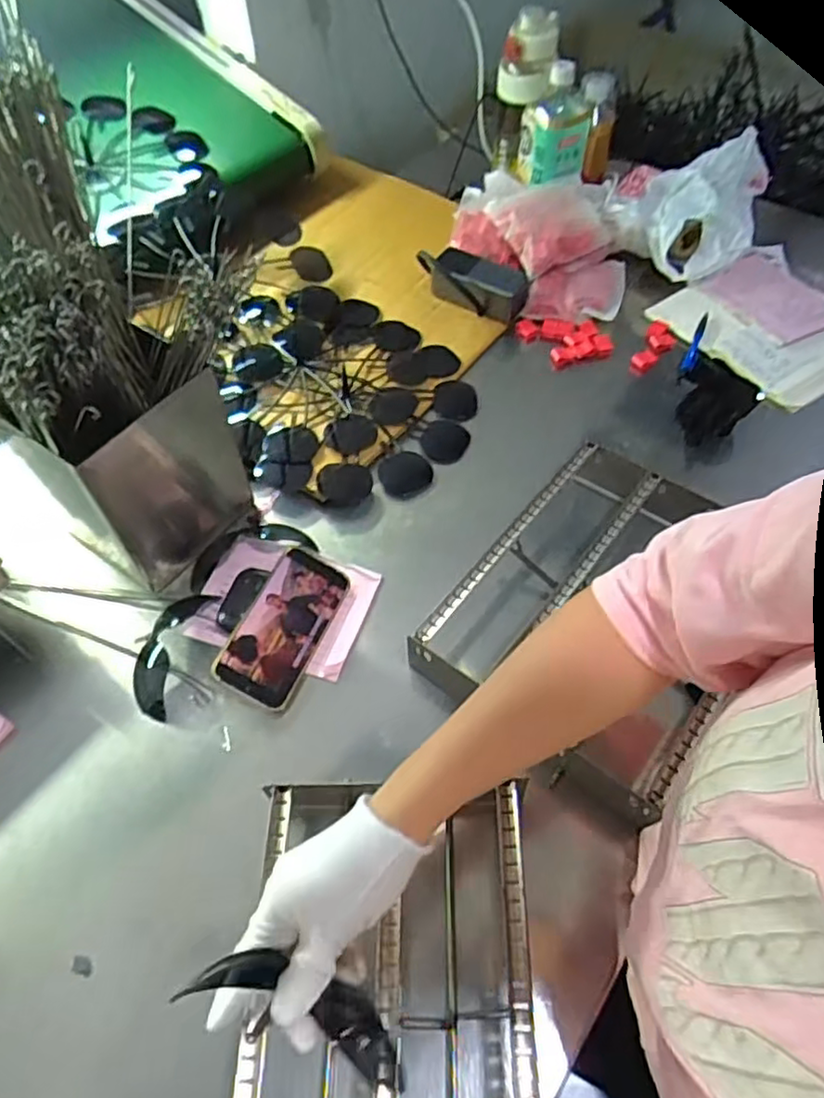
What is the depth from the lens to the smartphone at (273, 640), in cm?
64.7
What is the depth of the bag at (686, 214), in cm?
95.0
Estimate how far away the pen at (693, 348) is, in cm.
87.2
